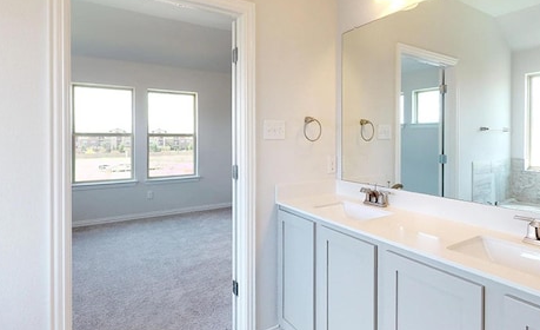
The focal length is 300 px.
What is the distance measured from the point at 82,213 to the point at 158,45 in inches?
108

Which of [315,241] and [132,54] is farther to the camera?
[132,54]

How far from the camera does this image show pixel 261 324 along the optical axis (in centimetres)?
203

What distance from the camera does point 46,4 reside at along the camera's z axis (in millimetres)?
1344

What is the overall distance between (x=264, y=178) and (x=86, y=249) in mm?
2959

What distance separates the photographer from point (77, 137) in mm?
4770

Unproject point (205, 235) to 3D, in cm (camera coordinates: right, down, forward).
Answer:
(-86, 94, 433)

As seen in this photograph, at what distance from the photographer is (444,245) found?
3.89 feet

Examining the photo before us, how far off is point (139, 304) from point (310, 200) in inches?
64.9

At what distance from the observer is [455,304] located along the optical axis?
3.43ft

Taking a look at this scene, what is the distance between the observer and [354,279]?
4.76 ft

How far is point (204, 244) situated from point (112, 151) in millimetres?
2332

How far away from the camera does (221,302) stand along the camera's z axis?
2.58 metres

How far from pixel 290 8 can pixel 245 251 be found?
1.60 m

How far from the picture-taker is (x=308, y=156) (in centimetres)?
213

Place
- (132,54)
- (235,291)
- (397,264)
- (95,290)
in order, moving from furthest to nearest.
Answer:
1. (132,54)
2. (95,290)
3. (235,291)
4. (397,264)

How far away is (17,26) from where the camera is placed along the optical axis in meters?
1.32

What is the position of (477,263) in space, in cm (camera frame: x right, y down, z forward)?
(71, 33, 101)

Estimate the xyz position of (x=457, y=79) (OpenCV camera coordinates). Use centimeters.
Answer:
(103, -47, 155)

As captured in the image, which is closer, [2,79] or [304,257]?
[2,79]

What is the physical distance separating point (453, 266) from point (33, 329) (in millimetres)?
1744

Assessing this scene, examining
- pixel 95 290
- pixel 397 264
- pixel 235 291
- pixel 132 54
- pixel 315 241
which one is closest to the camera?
pixel 397 264

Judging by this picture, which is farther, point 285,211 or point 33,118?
point 285,211
